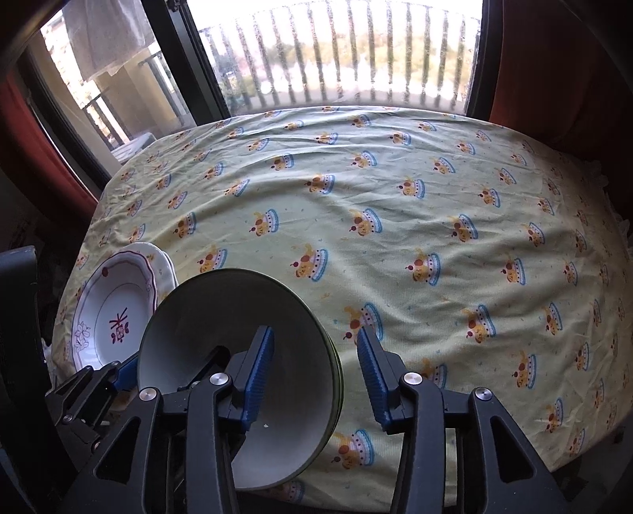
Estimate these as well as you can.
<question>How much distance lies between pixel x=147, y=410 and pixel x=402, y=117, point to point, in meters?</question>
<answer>Approx. 0.50m</answer>
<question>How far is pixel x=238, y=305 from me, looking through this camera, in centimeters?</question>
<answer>Approx. 16cm</answer>
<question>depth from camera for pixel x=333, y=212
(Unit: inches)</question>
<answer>Approx. 11in</answer>
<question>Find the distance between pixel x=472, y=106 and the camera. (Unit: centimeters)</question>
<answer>Approx. 44cm</answer>
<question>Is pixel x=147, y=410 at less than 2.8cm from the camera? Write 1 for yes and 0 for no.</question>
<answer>0</answer>
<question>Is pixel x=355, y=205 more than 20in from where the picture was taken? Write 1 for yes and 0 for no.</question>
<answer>0</answer>
